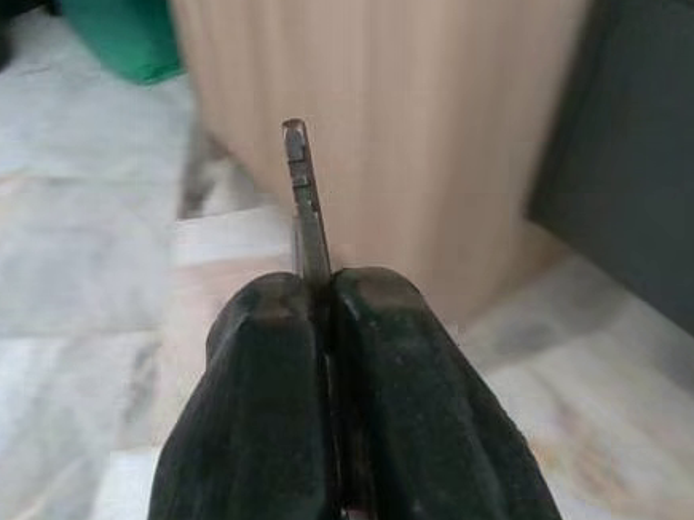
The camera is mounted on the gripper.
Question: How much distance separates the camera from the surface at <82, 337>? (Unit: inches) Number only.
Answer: 38.7

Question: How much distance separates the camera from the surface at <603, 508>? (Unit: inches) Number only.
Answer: 33.1

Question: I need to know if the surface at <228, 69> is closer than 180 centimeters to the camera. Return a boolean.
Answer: True

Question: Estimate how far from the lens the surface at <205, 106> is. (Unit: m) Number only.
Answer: 1.090

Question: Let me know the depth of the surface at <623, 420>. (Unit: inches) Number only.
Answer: 35.8

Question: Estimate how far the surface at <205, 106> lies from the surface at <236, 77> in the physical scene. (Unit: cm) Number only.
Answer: 18.0

